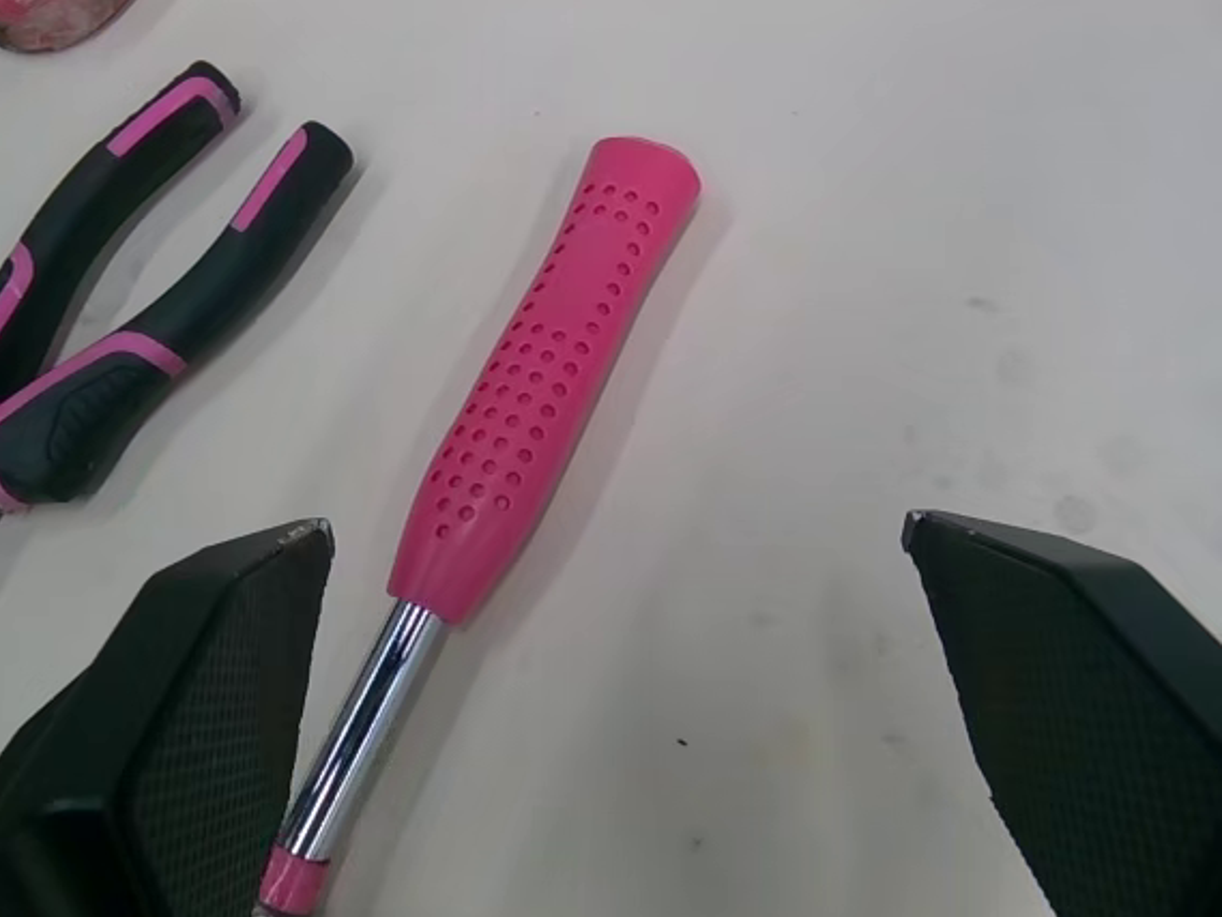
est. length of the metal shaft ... 44 millimetres
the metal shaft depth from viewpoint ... 143 millimetres
